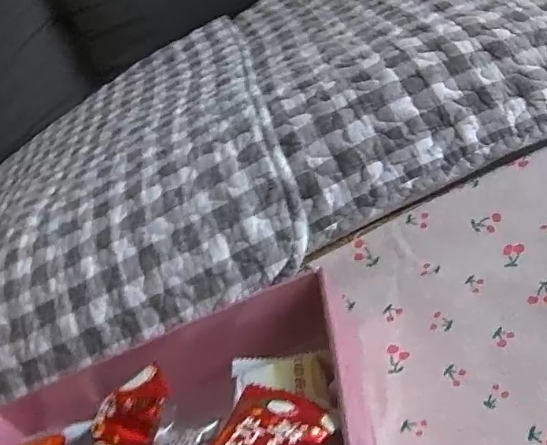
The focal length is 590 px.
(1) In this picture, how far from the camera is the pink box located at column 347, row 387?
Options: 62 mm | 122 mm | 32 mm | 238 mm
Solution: 238 mm
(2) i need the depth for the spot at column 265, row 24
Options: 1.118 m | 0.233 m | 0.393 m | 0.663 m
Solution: 0.663 m
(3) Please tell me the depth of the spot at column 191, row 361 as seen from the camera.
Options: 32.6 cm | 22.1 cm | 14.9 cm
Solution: 32.6 cm
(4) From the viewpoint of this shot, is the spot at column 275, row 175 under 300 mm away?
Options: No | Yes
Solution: No
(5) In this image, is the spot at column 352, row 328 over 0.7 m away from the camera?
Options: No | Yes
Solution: No
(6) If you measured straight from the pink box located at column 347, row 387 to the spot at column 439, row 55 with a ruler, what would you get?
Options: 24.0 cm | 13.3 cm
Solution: 24.0 cm
